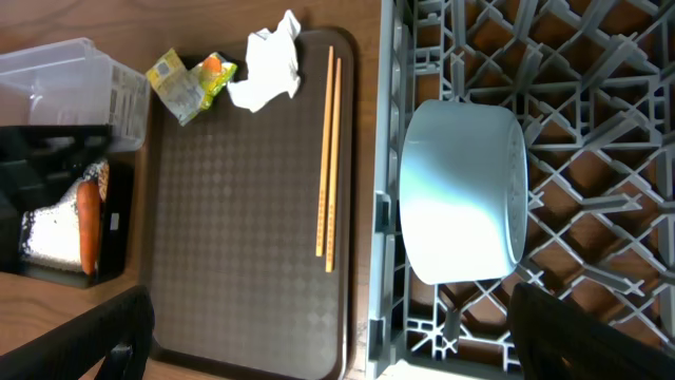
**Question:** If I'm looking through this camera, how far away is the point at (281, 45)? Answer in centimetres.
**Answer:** 39.5 cm

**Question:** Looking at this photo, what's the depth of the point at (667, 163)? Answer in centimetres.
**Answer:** 26.7 cm

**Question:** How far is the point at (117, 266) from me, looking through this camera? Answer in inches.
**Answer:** 18.8 in

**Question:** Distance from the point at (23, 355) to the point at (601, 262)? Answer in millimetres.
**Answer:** 356 mm

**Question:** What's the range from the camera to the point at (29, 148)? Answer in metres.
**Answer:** 0.260 m

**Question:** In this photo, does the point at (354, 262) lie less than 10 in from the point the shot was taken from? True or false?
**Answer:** false

